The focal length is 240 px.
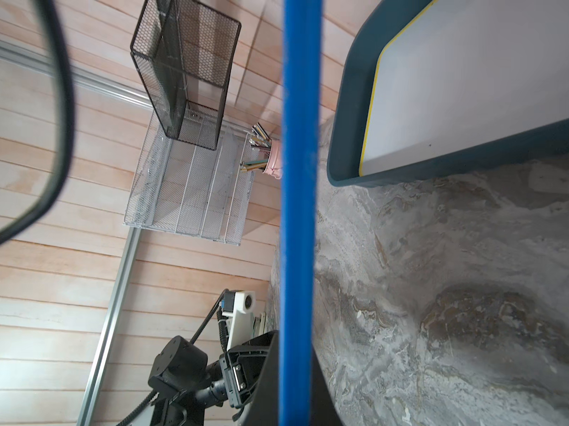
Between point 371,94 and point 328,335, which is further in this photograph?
point 328,335

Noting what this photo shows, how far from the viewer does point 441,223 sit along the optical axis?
0.839 feet

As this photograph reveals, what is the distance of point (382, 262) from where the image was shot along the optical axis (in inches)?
12.95

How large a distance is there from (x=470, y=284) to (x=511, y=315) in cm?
3.6

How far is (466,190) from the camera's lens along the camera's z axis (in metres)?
0.236

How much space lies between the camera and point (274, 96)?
0.606m

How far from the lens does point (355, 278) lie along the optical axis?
380 mm

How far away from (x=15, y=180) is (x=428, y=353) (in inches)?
37.46

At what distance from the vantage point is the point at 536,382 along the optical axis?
164 mm

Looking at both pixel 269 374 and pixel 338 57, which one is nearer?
pixel 269 374

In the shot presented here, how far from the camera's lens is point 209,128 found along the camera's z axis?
655 mm

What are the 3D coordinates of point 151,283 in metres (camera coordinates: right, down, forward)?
(-0.397, 0.197, 0.732)

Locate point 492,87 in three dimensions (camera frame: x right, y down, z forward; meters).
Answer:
(0.184, -0.104, 0.203)

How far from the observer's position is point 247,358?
32.6cm

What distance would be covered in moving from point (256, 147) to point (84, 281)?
1.927ft

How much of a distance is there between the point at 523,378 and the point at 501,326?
0.033 metres

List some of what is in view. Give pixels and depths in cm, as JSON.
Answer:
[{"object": "yellow-edged board", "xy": [500, 81], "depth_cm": 19.8}, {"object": "storage box", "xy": [348, 110], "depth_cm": 39.0}]

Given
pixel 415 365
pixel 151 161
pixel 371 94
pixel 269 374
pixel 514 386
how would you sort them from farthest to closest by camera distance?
pixel 151 161 > pixel 371 94 > pixel 415 365 > pixel 514 386 > pixel 269 374
